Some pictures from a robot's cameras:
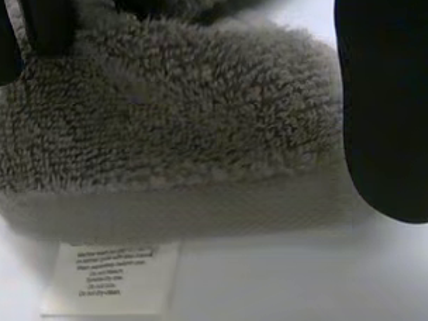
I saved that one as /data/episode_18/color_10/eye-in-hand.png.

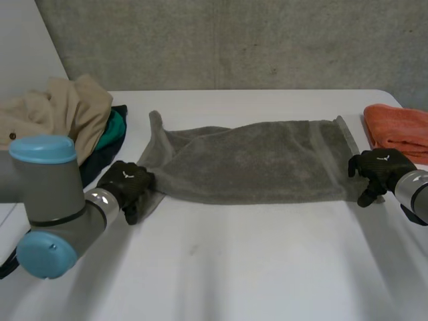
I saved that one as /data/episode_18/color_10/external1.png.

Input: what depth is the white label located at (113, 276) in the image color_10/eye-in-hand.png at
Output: 17 centimetres.
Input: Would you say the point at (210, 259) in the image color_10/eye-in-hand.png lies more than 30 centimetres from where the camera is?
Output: No.
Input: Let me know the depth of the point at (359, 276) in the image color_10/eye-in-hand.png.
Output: 15 centimetres.
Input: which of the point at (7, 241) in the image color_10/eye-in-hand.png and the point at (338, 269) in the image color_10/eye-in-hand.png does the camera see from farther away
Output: The point at (7, 241) in the image color_10/eye-in-hand.png.
